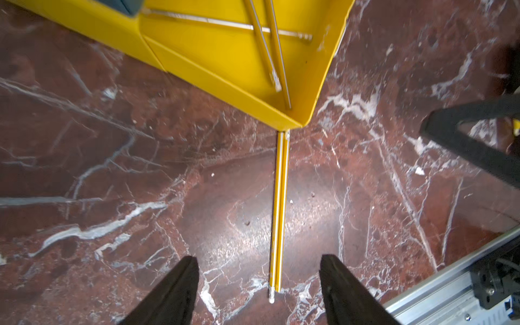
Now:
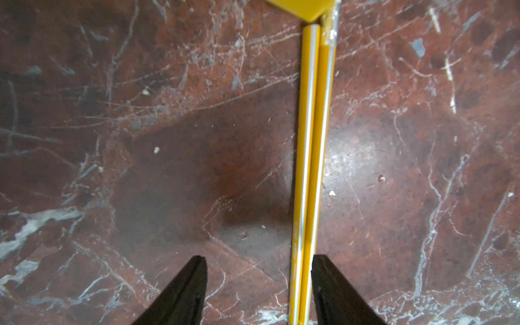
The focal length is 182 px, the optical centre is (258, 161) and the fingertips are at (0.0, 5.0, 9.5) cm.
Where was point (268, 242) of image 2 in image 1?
[259, 229]
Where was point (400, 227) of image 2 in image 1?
[325, 222]
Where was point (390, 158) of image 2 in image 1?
[315, 186]
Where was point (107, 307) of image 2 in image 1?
[159, 272]
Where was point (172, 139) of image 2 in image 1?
[221, 170]
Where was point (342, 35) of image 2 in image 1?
[292, 135]
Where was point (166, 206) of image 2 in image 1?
[210, 203]
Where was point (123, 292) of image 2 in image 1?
[172, 260]
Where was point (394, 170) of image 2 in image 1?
[318, 192]
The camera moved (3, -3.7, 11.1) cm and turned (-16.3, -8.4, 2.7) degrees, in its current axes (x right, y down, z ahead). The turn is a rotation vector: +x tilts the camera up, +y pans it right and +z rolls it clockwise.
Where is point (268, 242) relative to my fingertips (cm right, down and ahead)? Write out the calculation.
Same point in image 1: (259, 229)
Lens distortion: small
Without the rotation = (259, 229) rotated by (16.3, 8.4, -2.7) degrees = (287, 174)
Disparity in y = 174 − 242 = -68 px
Pixels from centre = 174 − 161 = 13 px
Depth = (focal length × move down − pixels from centre × move ahead) ÷ disparity = (182 × (-3.7) − 13 × 11.1) ÷ (-68) = (-673.4 − 144.3) ÷ (-68) = -817.7 ÷ (-68) = 12.0 cm
Right of the camera ≈ 0.6 cm
Down from the camera ≈ 5.0 cm
Offset = (right, down, depth) − fingertips = (0.6, 5.0, 12.0) − (0.0, 5.0, 9.5) = (0.6, 0.0, 2.5) cm
Between the fingers? no
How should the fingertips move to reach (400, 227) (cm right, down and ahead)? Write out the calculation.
Same point in image 1: (325, 222)
Lens distortion: small
Without the rotation = (325, 222) rotated by (16.3, 8.4, -2.7) degrees = (355, 166)
Disparity in y = 166 − 227 = -61 px
Pixels from centre = 166 − 161 = 5 px
Depth = (focal length × move down − pixels from centre × move ahead) ÷ disparity = (182 × (-3.7) − 5 × 11.1) ÷ (-61) = (-673.4 − 55.5) ÷ (-61) = -728.9 ÷ (-61) = 11.9 cm
Right of the camera ≈ 9.3 cm
Down from the camera ≈ 4.0 cm
Offset = (right, down, depth) − fingertips = (9.3, 4.0, 11.9) − (0.0, 5.0, 9.5) = (9.3, -1.0, 2.4) cm
Between the fingers? no
